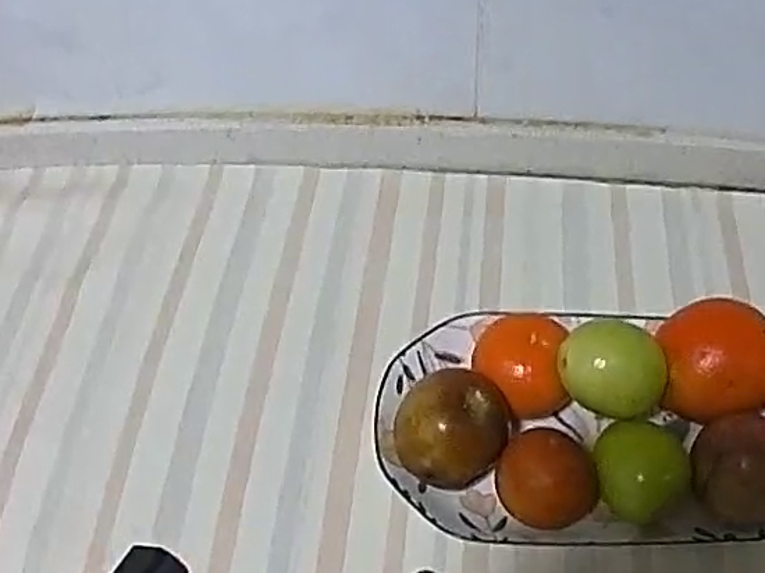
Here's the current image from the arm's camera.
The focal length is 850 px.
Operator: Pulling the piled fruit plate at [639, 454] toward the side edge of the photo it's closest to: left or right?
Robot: right
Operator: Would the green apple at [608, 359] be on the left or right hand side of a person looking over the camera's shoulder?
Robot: right
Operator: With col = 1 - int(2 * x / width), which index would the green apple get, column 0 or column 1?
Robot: column 0
